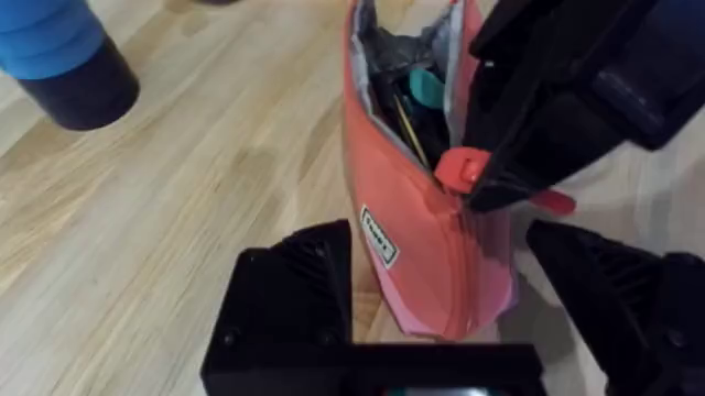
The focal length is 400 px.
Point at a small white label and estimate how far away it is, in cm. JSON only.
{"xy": [386, 248], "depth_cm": 23.2}
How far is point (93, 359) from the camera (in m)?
0.24
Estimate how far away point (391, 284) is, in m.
0.24
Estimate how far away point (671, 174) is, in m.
0.30
